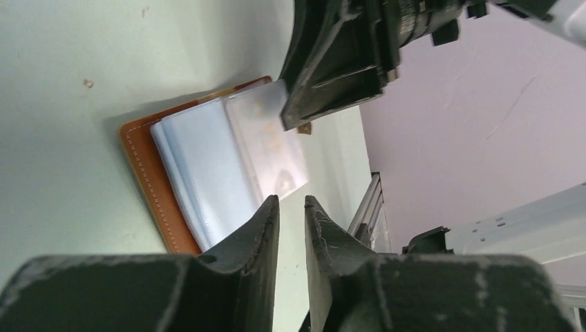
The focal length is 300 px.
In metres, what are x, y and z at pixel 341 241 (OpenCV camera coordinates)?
(0.014, 0.022, 0.087)

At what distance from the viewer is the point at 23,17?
0.379 ft

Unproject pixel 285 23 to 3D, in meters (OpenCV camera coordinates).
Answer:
(-0.011, -0.159, 0.328)

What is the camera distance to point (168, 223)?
6.35 inches

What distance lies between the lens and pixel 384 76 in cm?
22.7

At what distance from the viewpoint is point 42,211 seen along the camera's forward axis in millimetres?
115

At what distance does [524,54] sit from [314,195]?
0.482 metres

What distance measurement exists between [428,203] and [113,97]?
689 mm

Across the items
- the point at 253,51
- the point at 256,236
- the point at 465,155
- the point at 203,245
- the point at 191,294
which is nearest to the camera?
the point at 191,294

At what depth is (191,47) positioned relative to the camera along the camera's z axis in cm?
19.6

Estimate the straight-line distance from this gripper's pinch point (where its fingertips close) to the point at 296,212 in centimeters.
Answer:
16.3

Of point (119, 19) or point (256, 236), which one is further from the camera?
point (119, 19)

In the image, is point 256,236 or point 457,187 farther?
point 457,187

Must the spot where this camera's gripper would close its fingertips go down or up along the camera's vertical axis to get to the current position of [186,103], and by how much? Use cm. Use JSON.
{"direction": "up", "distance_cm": 5.7}

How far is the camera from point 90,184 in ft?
0.432

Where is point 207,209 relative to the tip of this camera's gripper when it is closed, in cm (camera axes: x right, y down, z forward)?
(-5.0, 0.7, 2.8)

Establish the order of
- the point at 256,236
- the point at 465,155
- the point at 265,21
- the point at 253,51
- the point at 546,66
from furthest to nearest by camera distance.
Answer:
1. the point at 465,155
2. the point at 546,66
3. the point at 265,21
4. the point at 253,51
5. the point at 256,236

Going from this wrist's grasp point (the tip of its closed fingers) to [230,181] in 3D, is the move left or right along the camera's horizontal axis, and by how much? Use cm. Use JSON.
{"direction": "left", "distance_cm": 4.1}

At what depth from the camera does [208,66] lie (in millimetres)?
209

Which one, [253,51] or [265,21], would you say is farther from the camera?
[265,21]

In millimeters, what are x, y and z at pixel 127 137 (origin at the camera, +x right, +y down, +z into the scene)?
(-81, -14, 143)

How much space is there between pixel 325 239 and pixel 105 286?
65mm

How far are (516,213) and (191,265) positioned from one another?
0.387 m

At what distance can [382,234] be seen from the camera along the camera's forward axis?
2.183ft

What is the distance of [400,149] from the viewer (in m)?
0.672

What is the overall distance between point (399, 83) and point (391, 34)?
0.439 metres

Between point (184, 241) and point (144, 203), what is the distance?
3.2 cm
